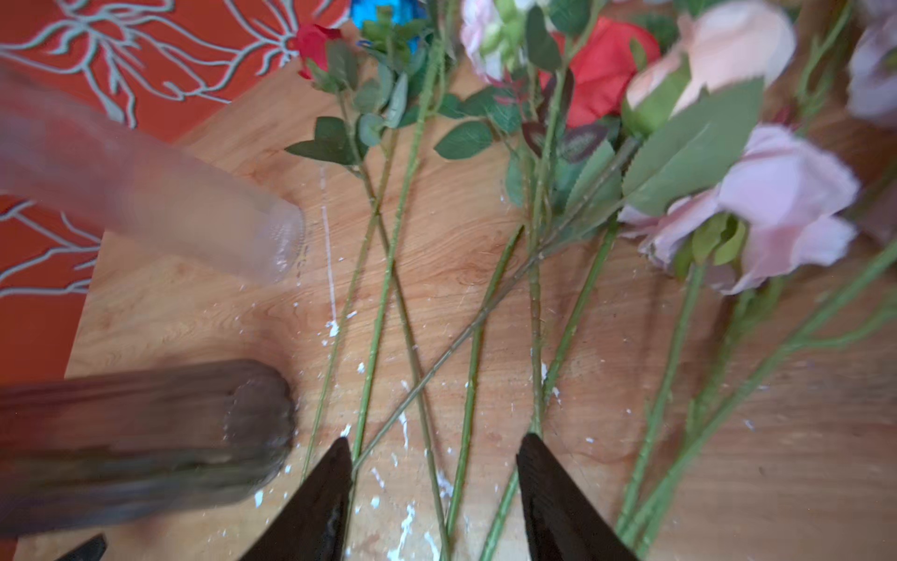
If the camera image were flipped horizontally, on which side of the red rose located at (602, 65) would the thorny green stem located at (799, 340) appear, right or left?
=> left
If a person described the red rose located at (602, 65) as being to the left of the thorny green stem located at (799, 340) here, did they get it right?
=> yes
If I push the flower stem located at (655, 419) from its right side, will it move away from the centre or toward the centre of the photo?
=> toward the centre
